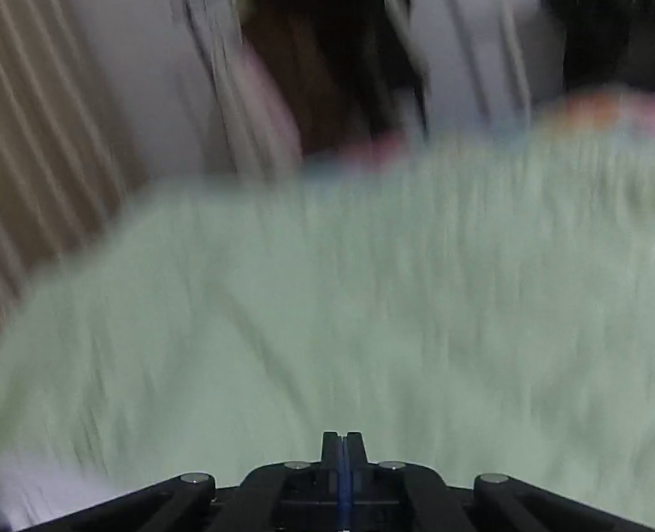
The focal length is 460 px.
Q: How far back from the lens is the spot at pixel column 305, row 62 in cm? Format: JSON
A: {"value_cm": 110.8}
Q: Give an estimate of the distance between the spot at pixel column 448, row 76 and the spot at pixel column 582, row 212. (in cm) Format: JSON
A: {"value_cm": 104.3}
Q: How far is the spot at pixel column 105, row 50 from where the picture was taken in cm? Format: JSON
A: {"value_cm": 152.6}
